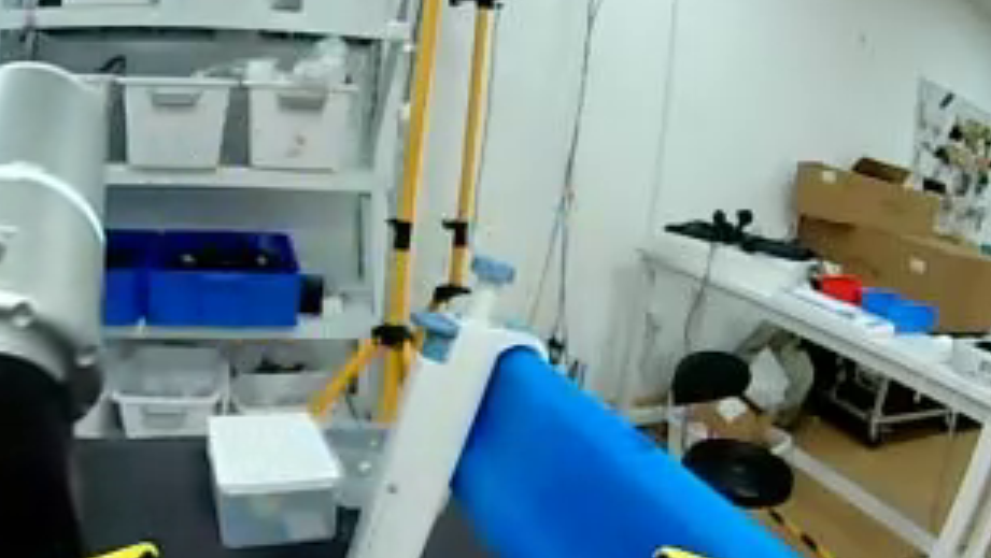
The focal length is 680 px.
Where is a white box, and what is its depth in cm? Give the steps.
Position in the image: (272, 459)
Edges: (213, 483), (342, 476)
Span in the image = √((342 − 213)² + (483 − 476)²) = 129 px
Real span ≈ 10.7 cm
Depth = focal length × real span ÷ span in the image = 680 × 10.7 ÷ 129 = 56.4 cm
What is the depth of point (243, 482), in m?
0.530
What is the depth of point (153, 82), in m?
1.499
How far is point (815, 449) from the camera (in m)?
2.560
